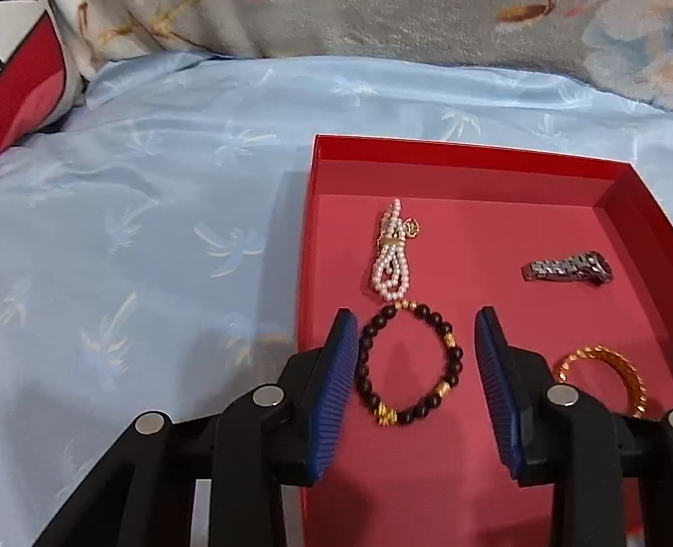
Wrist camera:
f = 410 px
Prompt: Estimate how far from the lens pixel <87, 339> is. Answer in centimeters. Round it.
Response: 20 centimeters

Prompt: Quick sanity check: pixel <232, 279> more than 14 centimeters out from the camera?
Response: yes

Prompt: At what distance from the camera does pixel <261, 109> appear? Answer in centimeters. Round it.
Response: 31 centimeters

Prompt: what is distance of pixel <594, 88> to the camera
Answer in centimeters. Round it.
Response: 34 centimeters

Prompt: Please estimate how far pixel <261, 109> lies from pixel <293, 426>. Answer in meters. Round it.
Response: 0.29 meters

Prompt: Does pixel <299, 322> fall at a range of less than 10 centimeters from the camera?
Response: no

